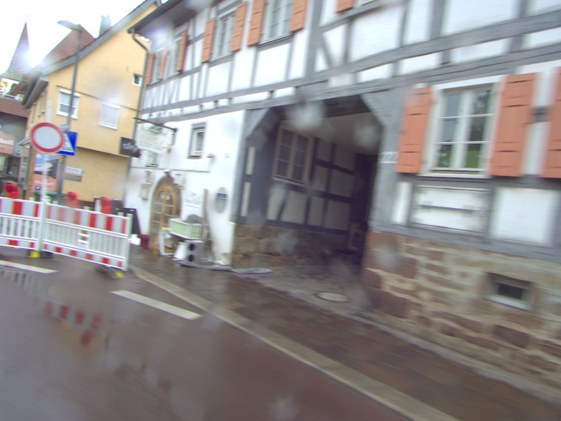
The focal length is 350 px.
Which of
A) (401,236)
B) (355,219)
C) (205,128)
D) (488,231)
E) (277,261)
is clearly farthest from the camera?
(355,219)

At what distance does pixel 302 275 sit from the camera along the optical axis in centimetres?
813

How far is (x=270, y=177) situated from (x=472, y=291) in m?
5.28

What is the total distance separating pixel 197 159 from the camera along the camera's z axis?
9399 millimetres

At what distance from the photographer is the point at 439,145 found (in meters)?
4.89

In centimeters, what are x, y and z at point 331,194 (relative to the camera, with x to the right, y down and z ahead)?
(146, -45, 985)

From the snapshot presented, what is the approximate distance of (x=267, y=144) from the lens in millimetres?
8336

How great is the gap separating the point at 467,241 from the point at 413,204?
93 cm

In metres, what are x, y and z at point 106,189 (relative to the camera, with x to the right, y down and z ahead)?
(-9.54, -1.07, 19.51)

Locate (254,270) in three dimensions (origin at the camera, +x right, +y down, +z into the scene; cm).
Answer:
(-61, 135, 812)

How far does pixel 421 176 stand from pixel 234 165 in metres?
4.55

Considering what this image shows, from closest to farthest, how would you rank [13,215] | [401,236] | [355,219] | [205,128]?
[401,236]
[13,215]
[205,128]
[355,219]

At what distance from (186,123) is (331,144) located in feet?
13.7

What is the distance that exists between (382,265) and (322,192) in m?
4.64

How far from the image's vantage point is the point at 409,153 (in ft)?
16.6

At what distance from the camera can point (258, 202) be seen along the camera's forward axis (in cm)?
832

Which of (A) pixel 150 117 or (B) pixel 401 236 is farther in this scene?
(A) pixel 150 117

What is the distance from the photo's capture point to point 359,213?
34.3 ft

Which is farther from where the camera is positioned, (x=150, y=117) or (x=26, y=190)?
(x=26, y=190)

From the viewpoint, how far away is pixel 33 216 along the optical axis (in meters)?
7.01

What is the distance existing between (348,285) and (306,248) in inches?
78.0

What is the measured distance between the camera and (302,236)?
30.1 ft

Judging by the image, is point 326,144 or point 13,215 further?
point 326,144
